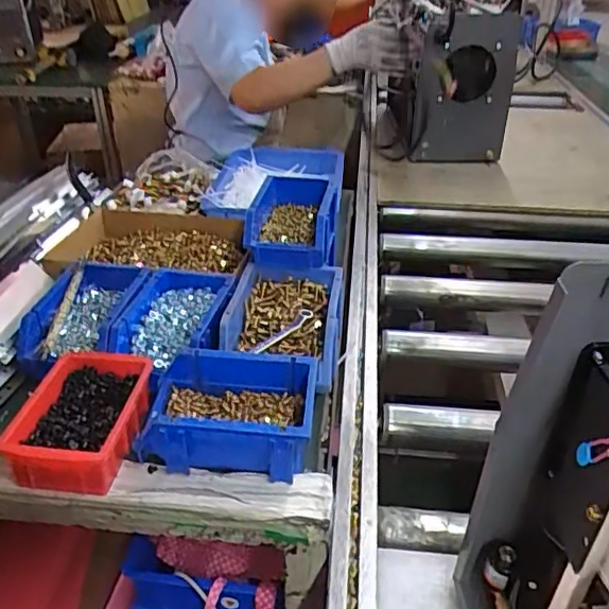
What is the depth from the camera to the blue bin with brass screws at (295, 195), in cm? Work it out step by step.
Edge pixels: (244, 222), (336, 222)
True span across the line of sight ≈ 12.3 cm
Span in pixels = 336 - 244 = 92 px
Focal length ≈ 600 px
Distance from the camera = focal length · true span / span in pixels = 600 · 12.3 / 92 = 80.2 cm
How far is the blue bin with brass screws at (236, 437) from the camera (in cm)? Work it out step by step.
Edge pixels: (137, 437), (311, 436)
True span across the line of sight ≈ 16.6 cm
Span in pixels = √((311 - 137)² + (437 - 436)²) = 174 px
Distance from the camera = focal length · true span / span in pixels = 600 · 16.6 / 174 = 57.2 cm
